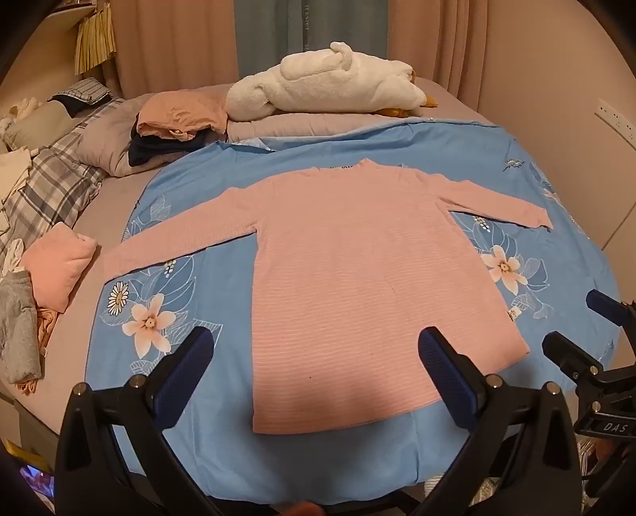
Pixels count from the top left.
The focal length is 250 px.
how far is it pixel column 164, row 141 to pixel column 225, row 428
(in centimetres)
They're about 65.8 cm apart.
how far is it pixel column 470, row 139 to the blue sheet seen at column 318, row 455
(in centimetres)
They're about 81.7 cm apart.
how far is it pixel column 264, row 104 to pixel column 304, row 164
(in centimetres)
They're about 23.4 cm apart.
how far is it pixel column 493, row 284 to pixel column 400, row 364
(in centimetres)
They're about 20.8 cm apart.
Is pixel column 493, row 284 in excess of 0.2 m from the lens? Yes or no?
yes
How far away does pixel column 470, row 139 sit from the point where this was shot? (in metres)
0.559 m or so.
